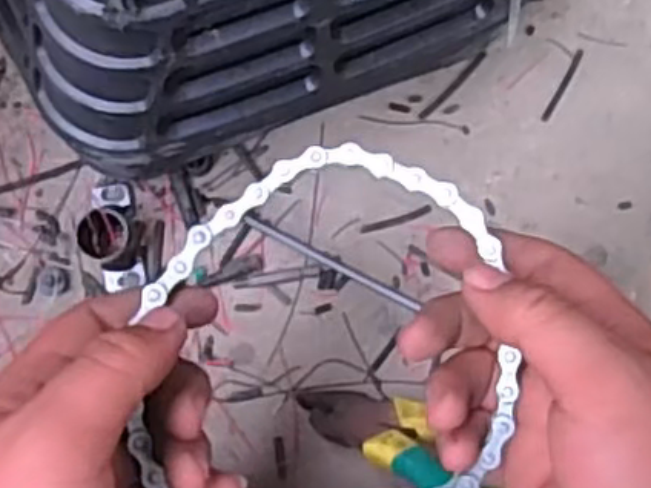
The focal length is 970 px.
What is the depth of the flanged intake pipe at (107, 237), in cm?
53.3
